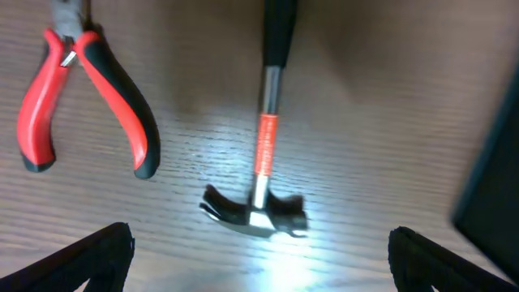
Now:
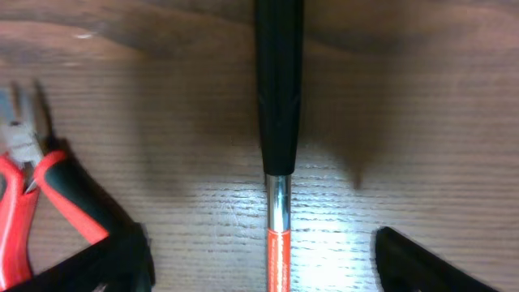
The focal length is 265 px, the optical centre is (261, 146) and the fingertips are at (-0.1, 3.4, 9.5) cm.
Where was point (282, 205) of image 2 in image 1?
[274, 92]
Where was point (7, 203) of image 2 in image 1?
[47, 68]
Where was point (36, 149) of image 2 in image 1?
[77, 26]
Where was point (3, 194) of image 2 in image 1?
[45, 60]
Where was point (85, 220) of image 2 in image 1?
[113, 93]
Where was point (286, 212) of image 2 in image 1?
[276, 98]
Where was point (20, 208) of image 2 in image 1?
[55, 77]
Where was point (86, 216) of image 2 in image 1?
[115, 92]
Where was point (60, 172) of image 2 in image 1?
[97, 50]
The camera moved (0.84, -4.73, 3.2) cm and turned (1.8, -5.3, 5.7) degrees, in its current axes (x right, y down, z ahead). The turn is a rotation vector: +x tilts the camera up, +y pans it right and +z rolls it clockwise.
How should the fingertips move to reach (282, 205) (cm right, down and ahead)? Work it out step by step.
Same point in image 1: (274, 92)
Lens distortion: small
Without the rotation = (274, 92) rotated by (-1.8, 5.3, -5.7) degrees = (294, 98)
Disparity in y = 98 - 205 = -107 px
Pixels from centre = 98 - 146 = -48 px
Depth = (focal length * move down - pixels from centre * move ahead) / disparity = (265 * (-4.73) - (-48) * 3.2) / (-107) = (-1253.45 - (-153.6)) / (-107) = -1099.85 / (-107) = 10.3 cm
Right of the camera = (x - centre x) * depth / focal length = (282 - 261) * 10.3 / 265 = 0.8 cm
Down from the camera = (y - centre y) * depth / focal length = (205 - 146) * 10.3 / 265 = 2.3 cm
From the fingertips = (right, down, depth) - fingertips = (0.8, 2.3, 10.3) - (-0.1, 3.4, 9.5) = (0.9, -1.1, 0.8) cm
If I closed now, would that point be between the fingertips? maybe
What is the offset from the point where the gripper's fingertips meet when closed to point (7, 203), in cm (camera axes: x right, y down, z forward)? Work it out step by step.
Same point in image 1: (47, 68)
Lens distortion: small
Without the rotation = (47, 68) rotated by (-1.8, 5.3, -5.7) degrees = (80, 101)
Disparity in y = 101 - 203 = -102 px
Pixels from centre = 101 - 146 = -45 px
Depth = (focal length * move down - pixels from centre * move ahead) / disparity = (265 * (-4.73) - (-45) * 3.2) / (-102) = (-1253.45 - (-144)) / (-102) = -1109.45 / (-102) = 10.9 cm
Right of the camera: about -10.6 cm
Down from the camera: about 2.4 cm
From the fingertips = (right, down, depth) - fingertips = (-10.6, 2.4, 10.9) - (-0.1, 3.4, 9.5) = (-10.5, -1.0, 1.4) cm
If I closed now, would that point be between the fingertips? no
